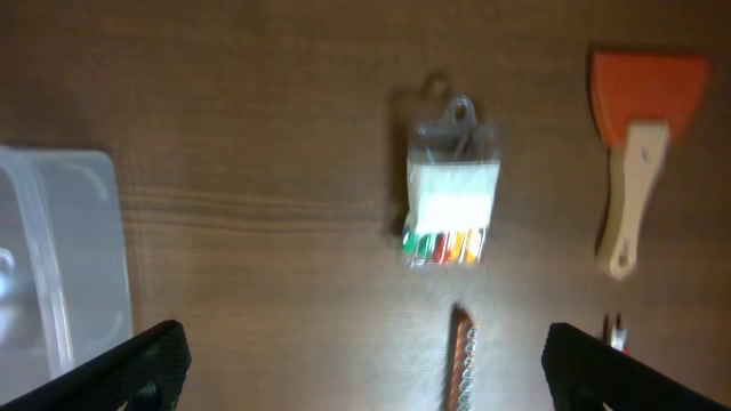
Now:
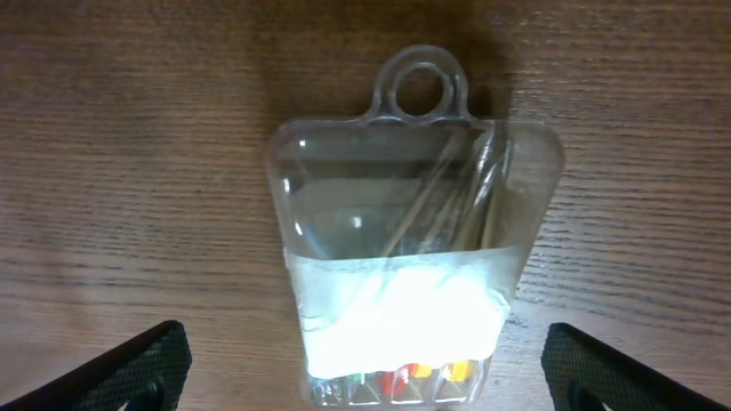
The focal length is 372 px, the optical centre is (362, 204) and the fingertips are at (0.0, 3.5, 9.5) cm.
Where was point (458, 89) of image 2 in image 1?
[472, 112]
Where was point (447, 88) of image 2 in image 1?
[470, 108]
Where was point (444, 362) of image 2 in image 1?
[469, 229]
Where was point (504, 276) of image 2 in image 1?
[491, 178]
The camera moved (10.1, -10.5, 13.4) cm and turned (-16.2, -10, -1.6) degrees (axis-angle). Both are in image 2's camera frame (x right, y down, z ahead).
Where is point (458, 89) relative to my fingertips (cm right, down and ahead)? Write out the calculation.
In image 1: (472, 112)
Lens distortion: small
With the camera's turn undone = (472, 112) rotated by (16.2, 10, 1.6) degrees = (572, -20)
Disparity in x = 572 − 458 = 114 px
Pixels from centre = 572 − 362 = 210 px
Depth = (focal length × move right − pixels from centre × move ahead) / disparity = (372 × 10.1 − 210 × 13.4) / 114 = (3757.2 − 2814) / 114 = 943.2 / 114 = 8.3 cm
Right of the camera = (x − centre x) × depth / focal length = (458 − 362) × 8.3 / 372 = 2.1 cm
Down from the camera = (y − centre y) × depth / focal length = (89 − 204) × 8.3 / 372 = -2.6 cm
Offset = (right, down, depth) − fingertips = (2.1, -2.6, 8.3) − (0.0, 3.5, 9.5) = (2.1, -6.1, -1.2) cm
Would the fingertips close on that exact spot? no
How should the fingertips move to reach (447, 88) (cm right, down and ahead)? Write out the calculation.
In image 1: (470, 108)
Lens distortion: small
With the camera's turn undone = (470, 108) rotated by (16.2, 10, 1.6) degrees = (570, -25)
Disparity in x = 570 − 447 = 123 px
Pixels from centre = 570 − 362 = 208 px
Depth = (focal length × move right − pixels from centre × move ahead) / disparity = (372 × 10.1 − 208 × 13.4) / 123 = (3757.2 − 2787.2) / 123 = 970 / 123 = 7.9 cm
Right of the camera = (x − centre x) × depth / focal length = (447 − 362) × 7.9 / 372 = 1.8 cm
Down from the camera = (y − centre y) × depth / focal length = (88 − 204) × 7.9 / 372 = -2.5 cm
Offset = (right, down, depth) − fingertips = (1.8, -2.5, 7.9) − (0.0, 3.5, 9.5) = (1.8, -6.0, -1.6) cm
Would the fingertips close on that exact spot? no
